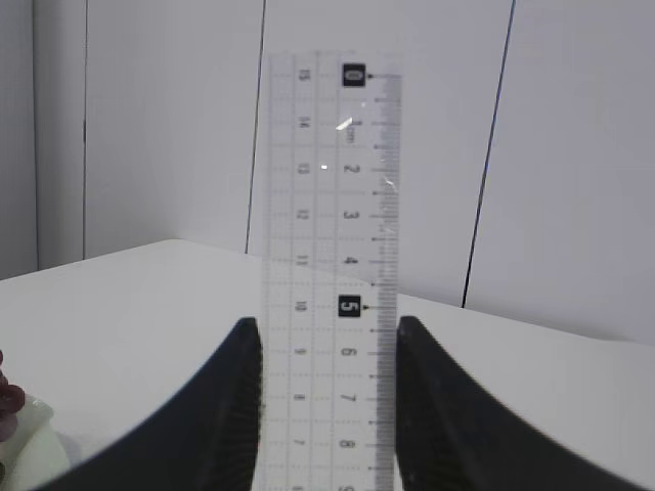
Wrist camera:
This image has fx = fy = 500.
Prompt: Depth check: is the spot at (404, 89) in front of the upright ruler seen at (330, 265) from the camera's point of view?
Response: No

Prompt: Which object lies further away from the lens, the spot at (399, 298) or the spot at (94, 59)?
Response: spot at (94, 59)

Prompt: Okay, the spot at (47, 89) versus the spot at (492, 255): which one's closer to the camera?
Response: spot at (492, 255)

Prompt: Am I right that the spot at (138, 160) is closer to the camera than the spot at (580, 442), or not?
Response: No

